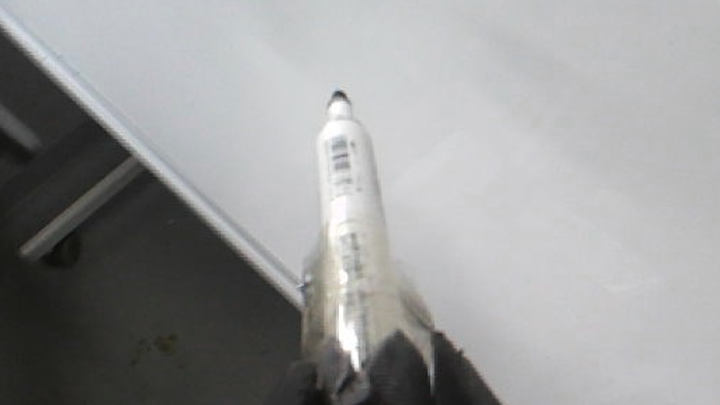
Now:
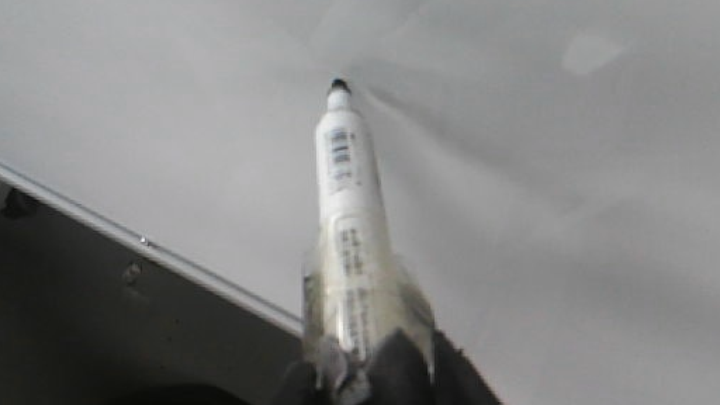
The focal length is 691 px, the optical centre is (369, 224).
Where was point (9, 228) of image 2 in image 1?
[40, 274]
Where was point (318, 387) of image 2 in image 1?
on the gripper
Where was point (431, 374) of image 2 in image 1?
on the gripper
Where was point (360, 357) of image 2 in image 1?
moved
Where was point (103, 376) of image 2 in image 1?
out of view
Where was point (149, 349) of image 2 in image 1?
out of view
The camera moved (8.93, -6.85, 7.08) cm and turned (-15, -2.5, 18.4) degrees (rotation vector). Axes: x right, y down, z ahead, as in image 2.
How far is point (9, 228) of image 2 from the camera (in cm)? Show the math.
Match in image 1: (40, 274)
Lens distortion: small
Corrected for the turn = (40, 274) rotated by (15, 2.5, -18.4) degrees = (80, 191)
Disparity in x = 80 - 9 = 71 px
Pixels from centre = 80 - 369 = -289 px
Depth = (focal length * move right - pixels from centre * move ahead) / disparity = (691 * 8.93 - (-289) * 7.08) / 71 = (6170.63 - (-2046.12)) / 71 = 8216.75 / 71 = 115.7 cm
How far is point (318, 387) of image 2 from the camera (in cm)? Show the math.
Match in image 1: it moves with the camera, so can't triangulate
Depth: about 10.9 cm
